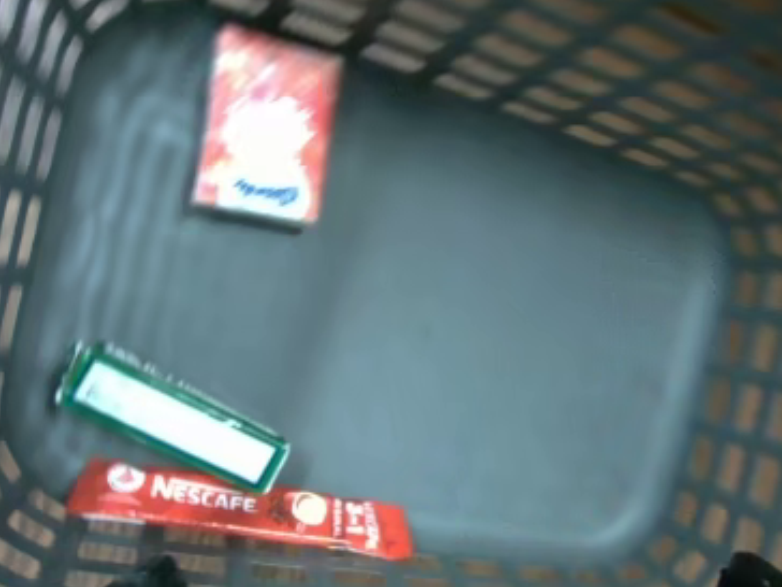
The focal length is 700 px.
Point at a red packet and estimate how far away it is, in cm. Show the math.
Pixel: (166, 497)
Opposite edges: (76, 485), (408, 532)
Apparent size = sqrt((408 - 76)^2 + (532 - 485)^2) = 335 px
Real size ≈ 15.3 cm
Distance = focal length * real size / apparent size = 700 * 15.3 / 335 = 32.0 cm
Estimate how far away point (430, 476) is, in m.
0.368
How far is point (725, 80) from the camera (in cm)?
26.6
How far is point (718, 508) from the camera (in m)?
0.382
